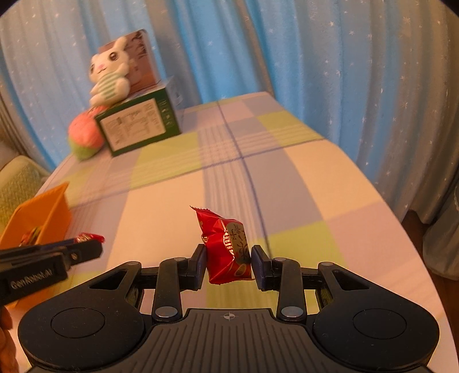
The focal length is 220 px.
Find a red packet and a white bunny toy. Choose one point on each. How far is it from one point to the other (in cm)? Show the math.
Red packet: at (223, 236), depth ≈ 13.9 cm
White bunny toy: at (109, 69), depth ≈ 40.7 cm
Gap in the image plane ≈ 45.9 cm
Depth gap = 40.7 - 13.9 = 26.8 cm
Straight-line distance = sqrt(gap in the image plane^2 + depth gap^2) = sqrt(45.9^2 + 26.8^2) = 53.2 cm
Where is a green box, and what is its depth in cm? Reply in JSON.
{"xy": [149, 117], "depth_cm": 47.1}
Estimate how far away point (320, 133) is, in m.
0.79
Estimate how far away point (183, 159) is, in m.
0.42
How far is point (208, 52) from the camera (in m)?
0.66
